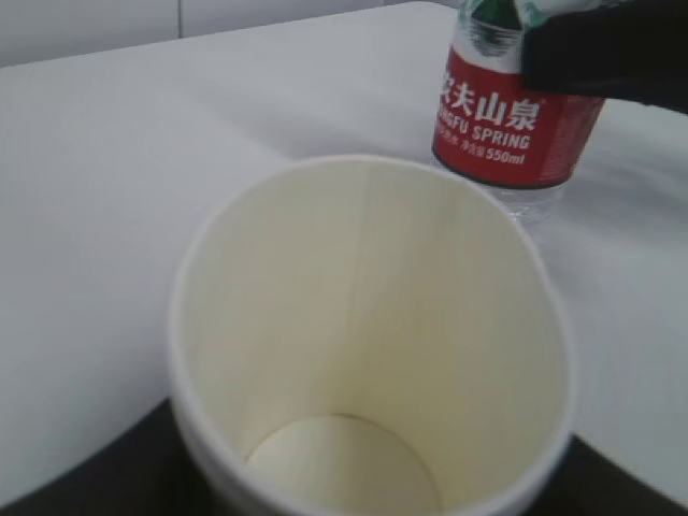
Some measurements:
Depth to the point at (x=62, y=79), please. Measure in centimetres.
Answer: Close to 32.7 centimetres.
Can you measure the point at (x=388, y=429) to the point at (x=13, y=470) (centimetres)?
Answer: Estimated: 9.8 centimetres.
Estimate depth: the point at (x=3, y=314). Measure in centimetres.
Answer: It's about 17.5 centimetres away.
Between the point at (x=502, y=47) and the point at (x=388, y=429), which is nearer the lens?
Answer: The point at (x=388, y=429) is closest.
